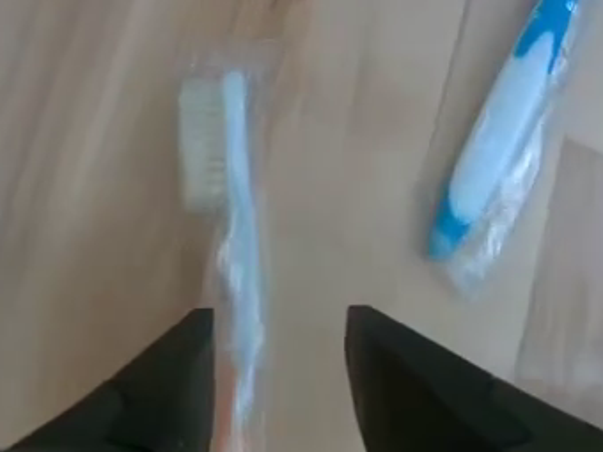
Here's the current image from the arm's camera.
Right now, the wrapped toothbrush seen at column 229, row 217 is 3.8cm from the gripper tips.
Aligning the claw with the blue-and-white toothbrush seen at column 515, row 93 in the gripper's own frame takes 6.8cm to the right and 3.5cm up.
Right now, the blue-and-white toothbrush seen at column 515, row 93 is 10.0cm from the gripper tips.
